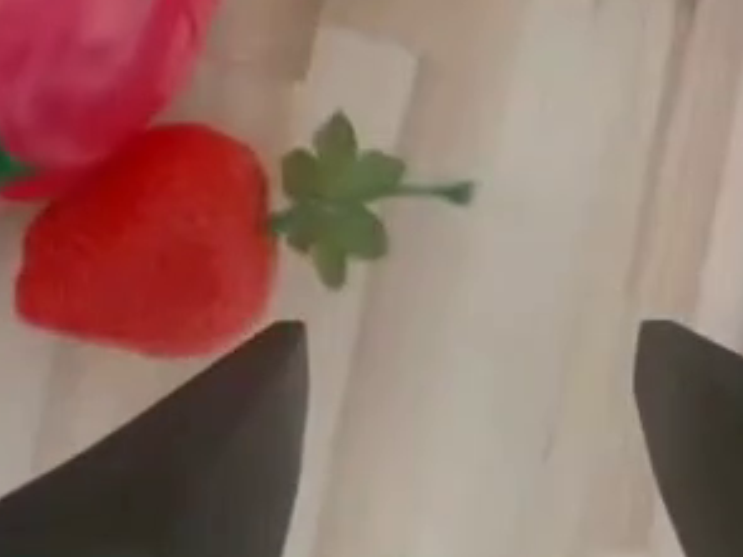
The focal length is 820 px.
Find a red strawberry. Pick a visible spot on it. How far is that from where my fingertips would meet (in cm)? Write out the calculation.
Where the fingertips would meet: at (487, 345), depth ≈ 10.9 cm
Red strawberry: at (152, 268), depth ≈ 12.3 cm
Ahead = object depth - fingertip depth = 12.3 - 10.9 = 1.4 cm
Right of the fingertips ≈ -4.9 cm
Down from the fingertips ≈ -0.9 cm
Distance = √(ahead² + right² + down²) = √(1.4² + (-4.9)² + (-0.9)²) = 5.2 cm
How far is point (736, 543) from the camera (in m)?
0.082
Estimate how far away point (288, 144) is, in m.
0.160
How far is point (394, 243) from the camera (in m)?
0.172
